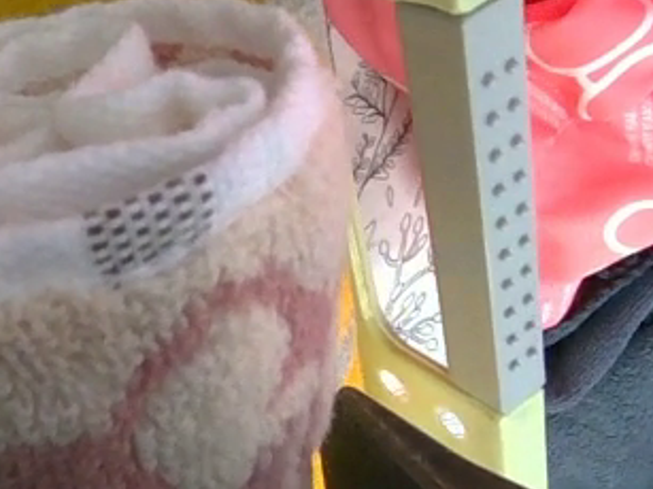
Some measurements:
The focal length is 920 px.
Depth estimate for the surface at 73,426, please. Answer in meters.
~0.09 m
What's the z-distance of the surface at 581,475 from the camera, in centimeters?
~33 cm
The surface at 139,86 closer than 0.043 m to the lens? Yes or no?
No
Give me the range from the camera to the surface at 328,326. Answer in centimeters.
~10 cm
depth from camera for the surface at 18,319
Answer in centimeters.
~8 cm
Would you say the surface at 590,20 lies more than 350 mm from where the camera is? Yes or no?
No
